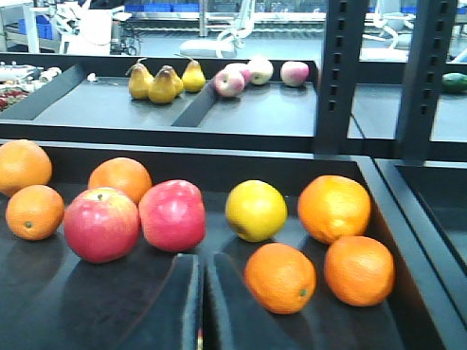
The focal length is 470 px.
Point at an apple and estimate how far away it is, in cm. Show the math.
Location: (100, 217)
Opposite edges: (65, 231), (139, 218)
Size in pixels = sqrt((139 - 65)^2 + (231 - 218)^2) = 75 px
Real size ≈ 9.1 cm
Distance = focal length * real size / size in pixels = 470 * 9.1 / 75 = 57.0 cm
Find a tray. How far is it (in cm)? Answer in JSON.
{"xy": [452, 203], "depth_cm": 73.7}
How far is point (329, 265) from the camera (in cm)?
52.4
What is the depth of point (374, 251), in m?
0.506
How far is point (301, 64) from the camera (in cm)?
139.1
